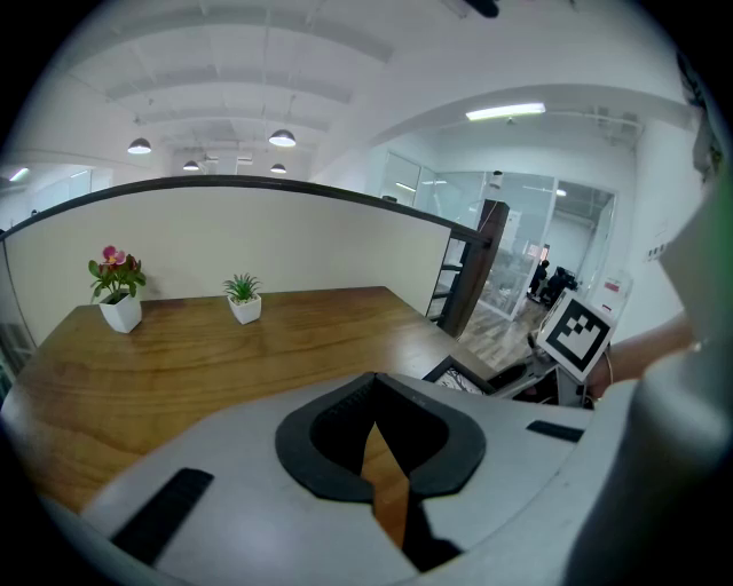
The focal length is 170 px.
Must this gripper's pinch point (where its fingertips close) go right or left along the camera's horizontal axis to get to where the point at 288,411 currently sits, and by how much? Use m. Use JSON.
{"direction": "left", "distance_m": 0.041}

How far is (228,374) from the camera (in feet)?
0.607

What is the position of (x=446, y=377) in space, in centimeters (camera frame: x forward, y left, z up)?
(22.2, -11.1, -12.8)

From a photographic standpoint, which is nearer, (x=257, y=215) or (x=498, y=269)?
(x=257, y=215)

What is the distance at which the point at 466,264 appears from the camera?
0.980 m

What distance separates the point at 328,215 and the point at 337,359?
0.334 m

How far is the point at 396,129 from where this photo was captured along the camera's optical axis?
68.11 inches

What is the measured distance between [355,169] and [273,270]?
3228 millimetres

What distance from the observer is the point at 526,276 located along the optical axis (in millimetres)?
2097

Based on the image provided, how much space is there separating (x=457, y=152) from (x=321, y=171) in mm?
3183

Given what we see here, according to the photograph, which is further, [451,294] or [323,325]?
[451,294]

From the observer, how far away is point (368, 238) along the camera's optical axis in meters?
0.487

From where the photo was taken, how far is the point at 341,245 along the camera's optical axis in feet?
1.498

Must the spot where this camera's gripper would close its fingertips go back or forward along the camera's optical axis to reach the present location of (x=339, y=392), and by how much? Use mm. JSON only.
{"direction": "back", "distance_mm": 31}

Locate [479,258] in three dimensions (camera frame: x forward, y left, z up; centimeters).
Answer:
(103.6, -73.6, 21.0)

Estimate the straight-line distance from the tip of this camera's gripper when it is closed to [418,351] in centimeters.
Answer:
22.9

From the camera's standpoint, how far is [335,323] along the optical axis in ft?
1.147

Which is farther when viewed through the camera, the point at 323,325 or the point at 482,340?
the point at 482,340

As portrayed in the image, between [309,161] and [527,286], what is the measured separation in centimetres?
584.9

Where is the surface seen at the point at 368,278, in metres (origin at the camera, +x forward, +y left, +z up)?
(0.547, 0.004, 0.034)

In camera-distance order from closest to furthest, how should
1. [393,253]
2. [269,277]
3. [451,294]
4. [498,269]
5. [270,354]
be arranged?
1. [270,354]
2. [269,277]
3. [393,253]
4. [451,294]
5. [498,269]

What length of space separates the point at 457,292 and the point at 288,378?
3.602 feet

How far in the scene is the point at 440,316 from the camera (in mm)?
1106

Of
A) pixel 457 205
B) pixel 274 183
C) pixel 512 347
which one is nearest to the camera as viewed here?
pixel 274 183

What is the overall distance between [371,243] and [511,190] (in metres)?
3.087

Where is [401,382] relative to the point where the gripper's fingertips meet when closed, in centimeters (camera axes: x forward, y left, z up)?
(-1.6, -1.1, -0.2)

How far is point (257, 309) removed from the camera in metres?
0.296
